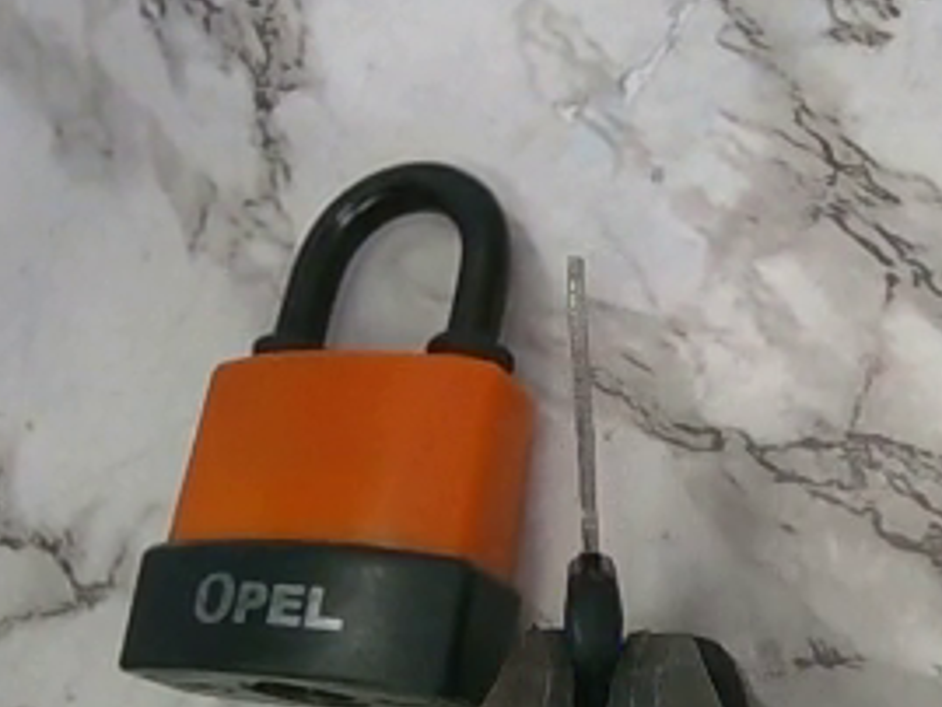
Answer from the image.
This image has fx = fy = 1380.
A grasp on the padlock at [334, 568] requires a jaw opening of about 4.1 centimeters.
The distance between the lens and the padlock at [334, 568] is 15.6 centimeters.
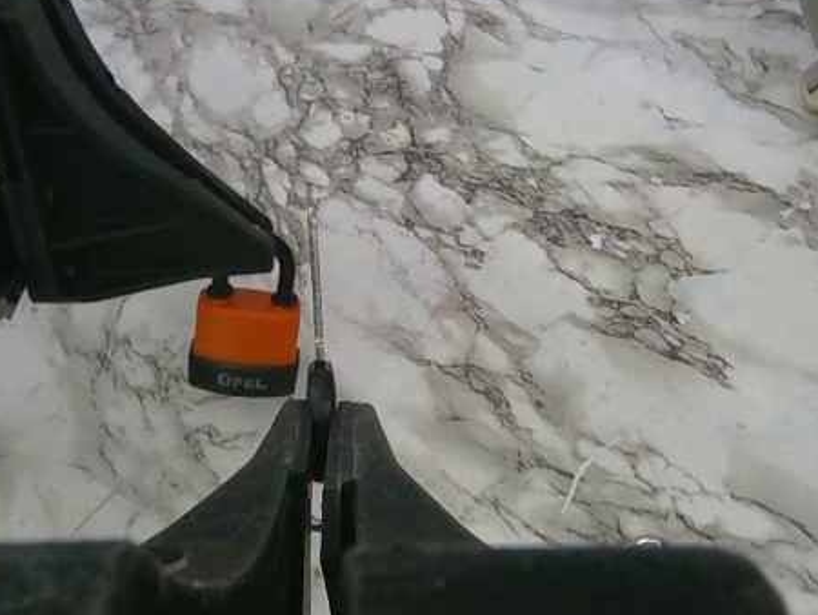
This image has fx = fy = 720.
The distance between the lens and the key at [319, 377] is 14.6 centimeters.
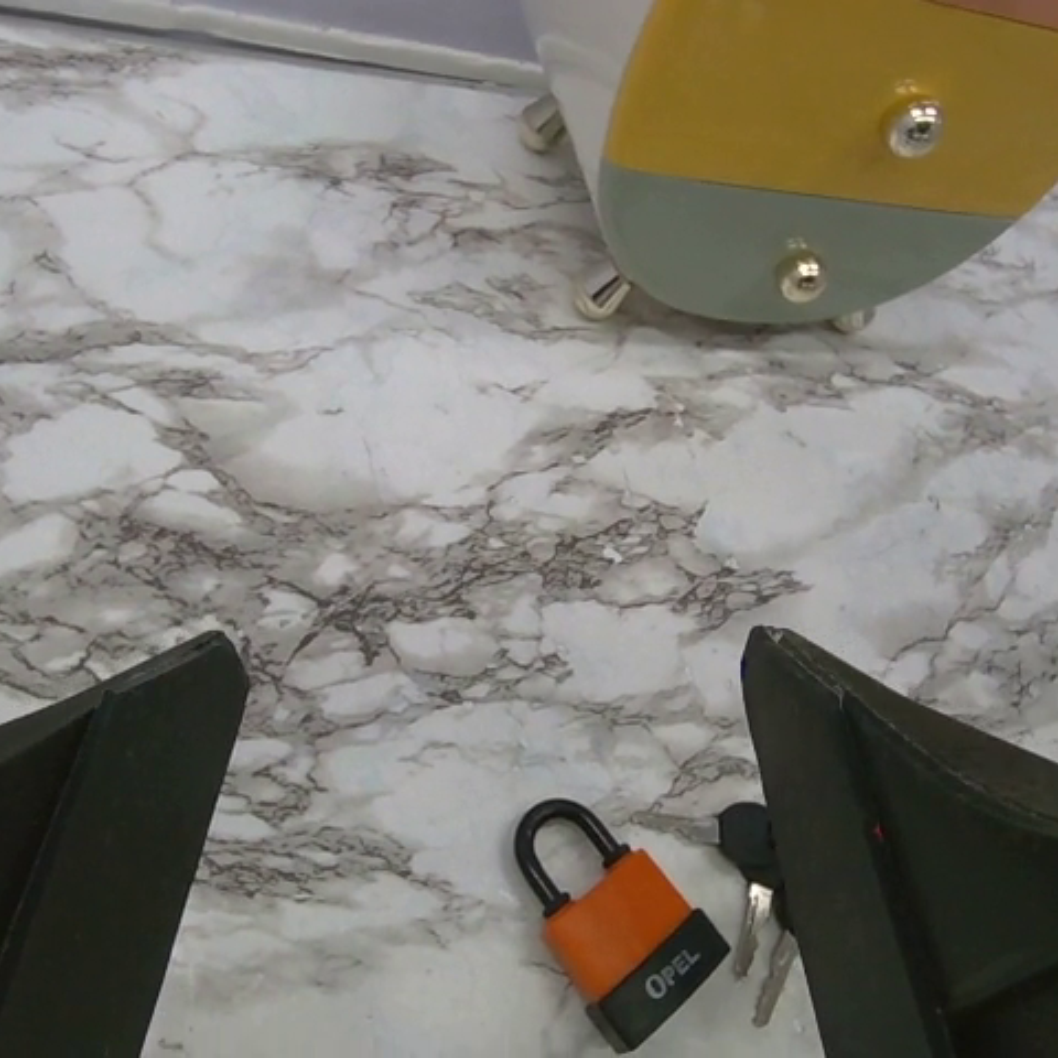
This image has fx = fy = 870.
The distance between the lens and the black shackle at [552, 810] is 28.6 centimeters.
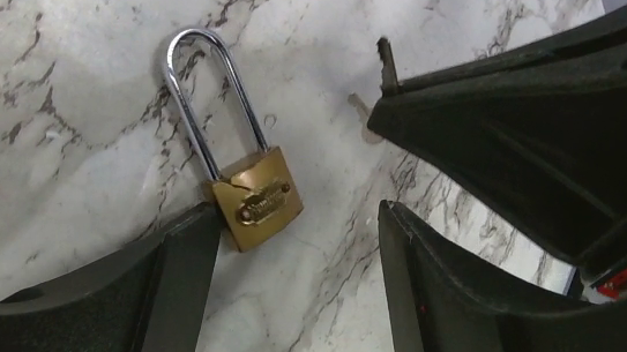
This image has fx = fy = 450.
The distance between the lens and the shackle at [192, 34] is 14.8 centimeters.
